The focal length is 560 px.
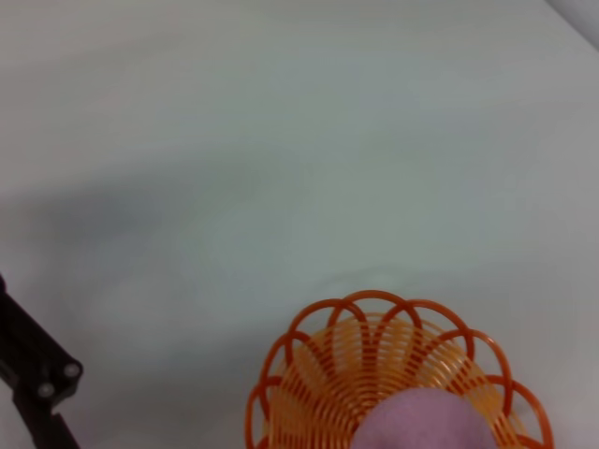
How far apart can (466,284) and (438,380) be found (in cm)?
7.3

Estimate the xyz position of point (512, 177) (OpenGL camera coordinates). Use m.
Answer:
(0.134, 0.031, -0.369)

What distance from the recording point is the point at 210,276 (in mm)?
329

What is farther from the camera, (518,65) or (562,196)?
(518,65)

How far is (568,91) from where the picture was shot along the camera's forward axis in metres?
0.419

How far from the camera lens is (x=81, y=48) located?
46.9 cm

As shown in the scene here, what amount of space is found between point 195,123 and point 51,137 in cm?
10.0

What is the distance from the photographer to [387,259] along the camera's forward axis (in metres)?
0.332

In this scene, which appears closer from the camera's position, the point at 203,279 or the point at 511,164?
the point at 203,279

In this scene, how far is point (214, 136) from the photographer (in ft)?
1.316

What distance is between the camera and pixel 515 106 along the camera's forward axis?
16.18 inches

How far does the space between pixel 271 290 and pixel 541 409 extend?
0.492 ft

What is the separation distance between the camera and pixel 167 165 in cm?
38.5

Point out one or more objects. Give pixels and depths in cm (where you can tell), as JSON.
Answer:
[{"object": "basket", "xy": [309, 375], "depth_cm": 26.8}, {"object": "peach", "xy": [426, 426]}]

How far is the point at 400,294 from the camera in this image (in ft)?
1.042

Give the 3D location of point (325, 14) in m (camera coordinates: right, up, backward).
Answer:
(0.017, 0.182, -0.489)

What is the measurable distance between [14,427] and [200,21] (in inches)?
13.67

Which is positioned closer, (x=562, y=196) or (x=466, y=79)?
(x=562, y=196)
